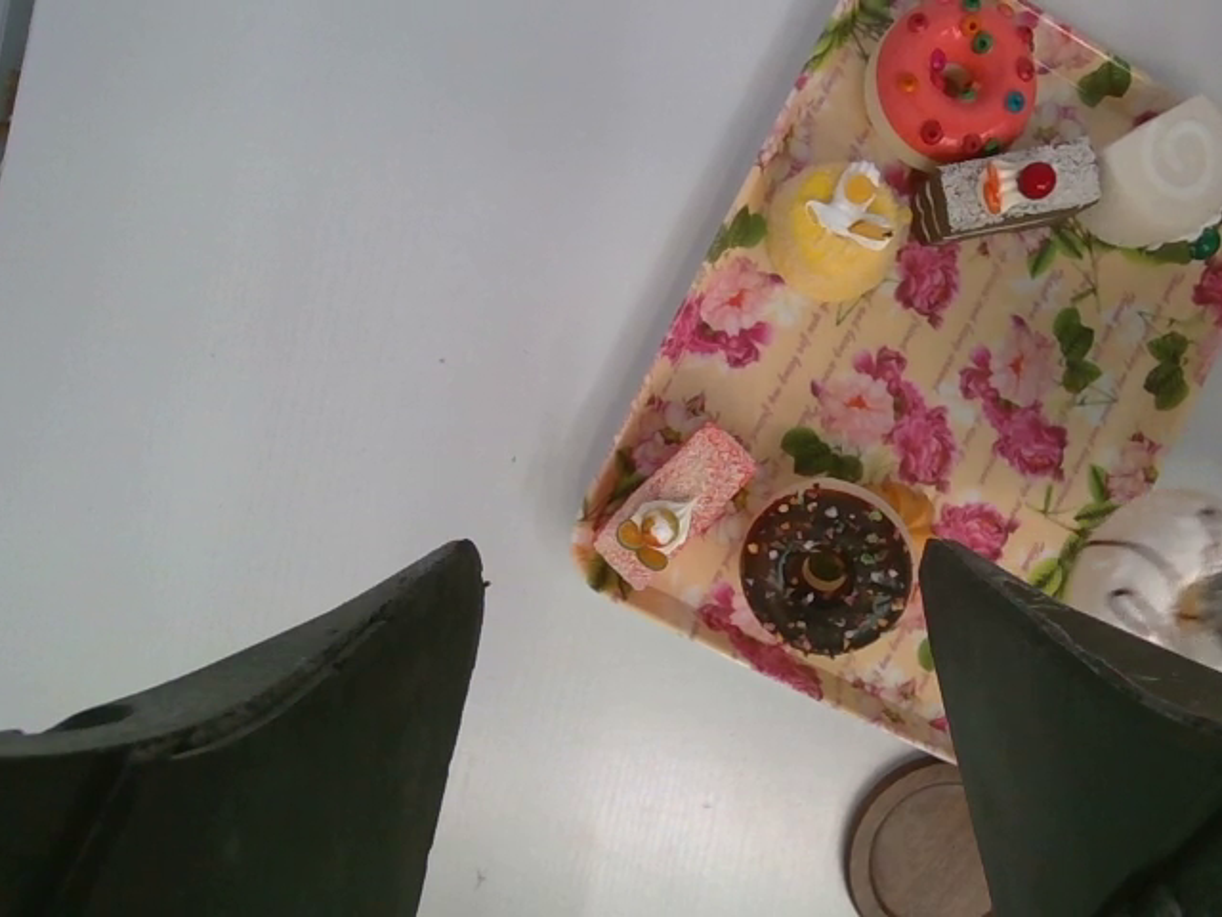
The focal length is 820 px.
If you cut the picture in two and binned the half without the part of the flowered tray at pixel [984, 392], which half, right or left, did you bin?
Answer:
left
Would a person facing the camera need to reach to their right to get the chocolate donut at pixel [827, 562]?
Answer:
no
To slide the yellow pastry to the horizontal centre of the photo, which way should it move, right or left?
Answer:
left
To slide the yellow pastry to the nearest side edge of the photo, which way should it move, right or left?
Answer:
right
Because of the flowered tray at pixel [984, 392], which side of the frame is the safe lane, right or left?
Answer:
left
